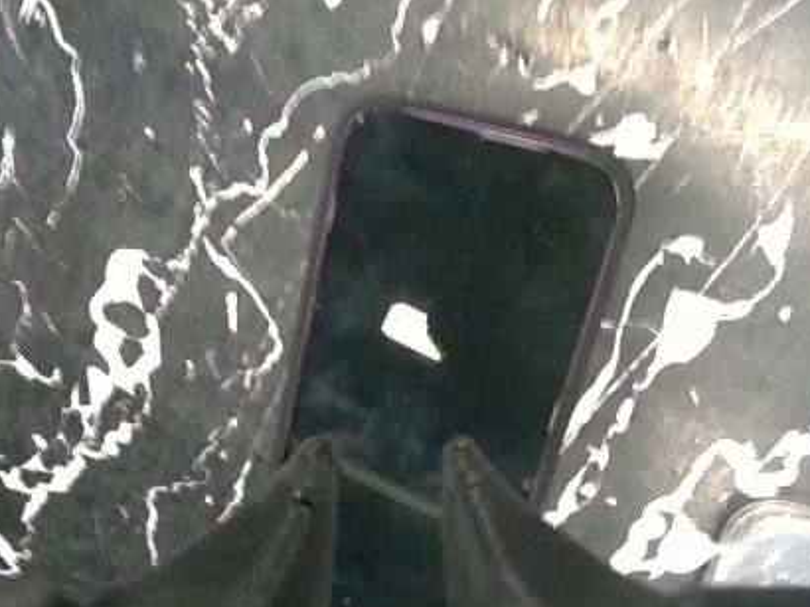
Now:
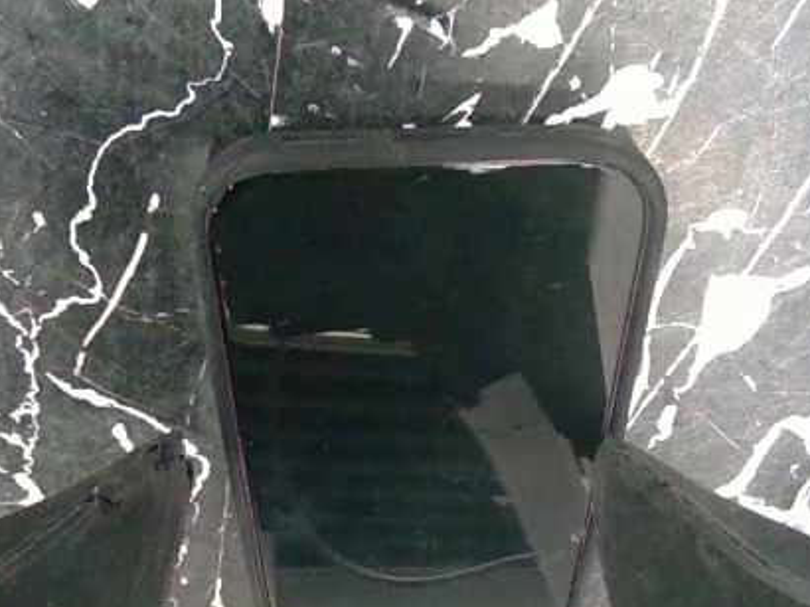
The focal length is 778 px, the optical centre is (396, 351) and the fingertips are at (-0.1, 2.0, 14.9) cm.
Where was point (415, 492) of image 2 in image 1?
[416, 395]
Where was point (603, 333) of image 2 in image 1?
[581, 293]
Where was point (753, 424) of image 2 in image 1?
[693, 439]
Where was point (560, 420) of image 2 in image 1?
[533, 368]
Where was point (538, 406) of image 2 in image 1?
[519, 349]
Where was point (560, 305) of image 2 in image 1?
[550, 260]
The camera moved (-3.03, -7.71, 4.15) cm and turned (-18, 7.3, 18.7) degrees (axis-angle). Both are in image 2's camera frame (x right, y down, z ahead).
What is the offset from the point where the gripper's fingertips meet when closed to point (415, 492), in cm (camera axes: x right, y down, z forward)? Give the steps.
Same point in image 1: (416, 395)
Lens distortion: small
Without the rotation = (416, 395) rotated by (18, -7.3, -18.7) degrees = (289, 157)
Disparity in y = 157 - 492 = -335 px
Pixels from centre = 157 - 351 = -194 px
Depth = (focal length * move down - pixels from centre * move ahead) / disparity = (778 * (-7.71) - (-194) * 4.15) / (-335) = (-5998.38 - (-805.1)) / (-335) = -5193.28 / (-335) = 15.5 cm
Right of the camera = (x - centre x) * depth / focal length = (415 - 396) * 15.5 / 778 = 0.4 cm
Down from the camera = (y - centre y) * depth / focal length = (492 - 351) * 15.5 / 778 = 2.8 cm
From the fingertips = (right, down, depth) - fingertips = (0.4, 2.8, 15.5) - (-0.1, 2.0, 14.9) = (0.5, 0.8, 0.6) cm
Between the fingers? yes
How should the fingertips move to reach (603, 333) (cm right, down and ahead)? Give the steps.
Same point in image 1: (581, 293)
Lens distortion: small
Without the rotation = (581, 293) rotated by (18, -7.3, -18.7) degrees = (420, -5)
Disparity in y = -5 - 333 = -338 px
Pixels from centre = -5 - 351 = -356 px
Depth = (focal length * move down - pixels from centre * move ahead) / disparity = (778 * (-7.71) - (-356) * 4.15) / (-338) = (-5998.38 - (-1477.4)) / (-338) = -4520.98 / (-338) = 13.4 cm
Right of the camera = (x - centre x) * depth / focal length = (603 - 396) * 13.4 / 778 = 3.6 cm
Down from the camera = (y - centre y) * depth / focal length = (333 - 351) * 13.4 / 778 = -0.3 cm
From the fingertips = (right, down, depth) - fingertips = (3.6, -0.3, 13.4) - (-0.1, 2.0, 14.9) = (3.7, -2.3, -1.5) cm
Between the fingers? no
